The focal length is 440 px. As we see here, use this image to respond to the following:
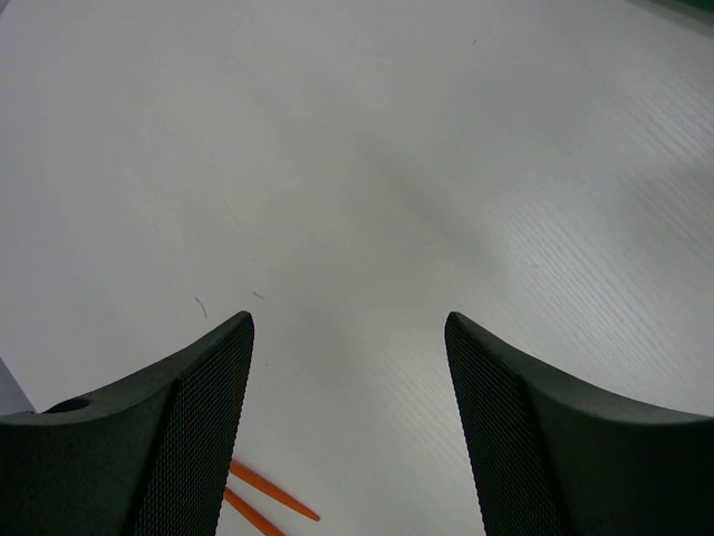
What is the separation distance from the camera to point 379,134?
309 mm

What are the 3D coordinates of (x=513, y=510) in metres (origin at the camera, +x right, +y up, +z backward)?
(0.033, -0.050, -0.091)

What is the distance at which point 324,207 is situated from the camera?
32.4 cm

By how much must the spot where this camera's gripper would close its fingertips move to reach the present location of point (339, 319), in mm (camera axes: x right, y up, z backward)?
(-10, -18, -177)

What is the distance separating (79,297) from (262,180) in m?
0.21

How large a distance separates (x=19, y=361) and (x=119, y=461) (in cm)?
46.5

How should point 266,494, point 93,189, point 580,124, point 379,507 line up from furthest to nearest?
1. point 93,189
2. point 266,494
3. point 379,507
4. point 580,124

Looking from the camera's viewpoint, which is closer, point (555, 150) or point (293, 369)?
point (555, 150)

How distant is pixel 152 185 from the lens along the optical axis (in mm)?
365

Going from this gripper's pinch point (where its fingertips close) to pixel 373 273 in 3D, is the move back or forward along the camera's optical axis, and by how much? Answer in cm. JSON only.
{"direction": "forward", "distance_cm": 16.7}

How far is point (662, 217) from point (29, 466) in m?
0.31

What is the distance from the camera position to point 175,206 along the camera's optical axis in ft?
1.18

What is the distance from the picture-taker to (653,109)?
0.856 feet

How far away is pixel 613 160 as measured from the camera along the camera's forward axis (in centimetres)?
26.9

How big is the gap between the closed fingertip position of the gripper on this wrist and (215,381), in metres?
0.05

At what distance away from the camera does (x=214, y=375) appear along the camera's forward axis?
0.11 m

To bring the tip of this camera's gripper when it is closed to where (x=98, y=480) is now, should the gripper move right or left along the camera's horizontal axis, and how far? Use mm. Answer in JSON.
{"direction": "left", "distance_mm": 33}

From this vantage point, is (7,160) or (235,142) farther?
(7,160)

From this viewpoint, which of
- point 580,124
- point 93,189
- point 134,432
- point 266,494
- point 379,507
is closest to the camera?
point 134,432

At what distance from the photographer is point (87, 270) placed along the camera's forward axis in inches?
15.36

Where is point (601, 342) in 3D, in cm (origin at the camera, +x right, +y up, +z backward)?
(15.5, -4.6, -27.7)

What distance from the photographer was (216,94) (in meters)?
0.34

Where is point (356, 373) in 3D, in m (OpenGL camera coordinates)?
(-0.001, -0.076, -0.325)

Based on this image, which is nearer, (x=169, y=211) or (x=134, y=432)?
(x=134, y=432)

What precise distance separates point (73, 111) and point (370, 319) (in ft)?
1.06

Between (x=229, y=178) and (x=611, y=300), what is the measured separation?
0.29 metres

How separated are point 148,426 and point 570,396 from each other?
2.95 inches
